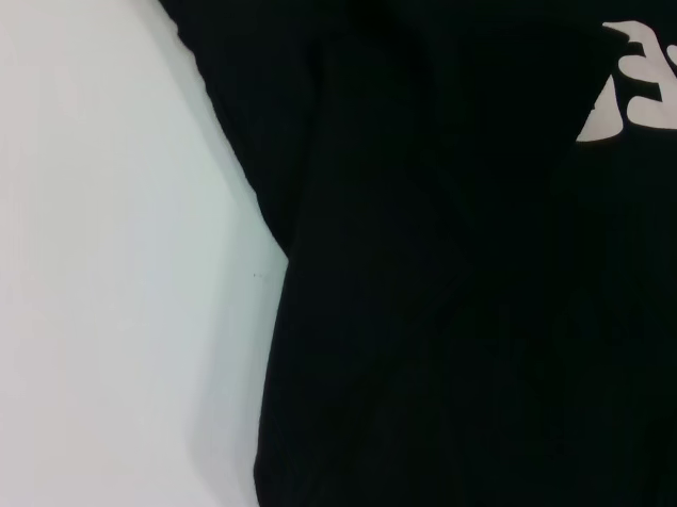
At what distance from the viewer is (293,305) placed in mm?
192

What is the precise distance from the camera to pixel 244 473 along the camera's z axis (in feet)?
0.59

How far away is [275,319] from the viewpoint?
0.646 ft

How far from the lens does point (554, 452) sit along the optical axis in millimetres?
211

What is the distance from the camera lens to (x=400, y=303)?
0.20 meters

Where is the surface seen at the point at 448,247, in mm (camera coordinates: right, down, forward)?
(36, -2, 216)

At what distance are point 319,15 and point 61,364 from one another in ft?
0.45

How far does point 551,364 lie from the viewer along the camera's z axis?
0.22 metres

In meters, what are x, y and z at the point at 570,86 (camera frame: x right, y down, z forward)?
(0.088, -0.063, 0.250)

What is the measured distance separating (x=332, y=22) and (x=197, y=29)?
0.153ft

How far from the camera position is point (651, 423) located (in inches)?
8.96

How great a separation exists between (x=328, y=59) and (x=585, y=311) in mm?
126

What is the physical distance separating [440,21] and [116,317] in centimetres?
15.7

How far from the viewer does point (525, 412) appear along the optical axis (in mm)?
210

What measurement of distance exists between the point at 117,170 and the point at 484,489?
5.73 inches

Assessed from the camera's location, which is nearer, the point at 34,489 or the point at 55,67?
the point at 34,489

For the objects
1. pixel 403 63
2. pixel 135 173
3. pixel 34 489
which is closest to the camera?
pixel 34 489

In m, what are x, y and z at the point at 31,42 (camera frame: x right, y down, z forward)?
(-0.091, -0.063, 0.194)

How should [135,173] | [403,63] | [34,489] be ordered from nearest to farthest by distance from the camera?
[34,489], [135,173], [403,63]

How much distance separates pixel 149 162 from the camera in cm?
19.6

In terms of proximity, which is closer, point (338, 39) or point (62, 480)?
point (62, 480)

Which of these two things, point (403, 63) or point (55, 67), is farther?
point (403, 63)
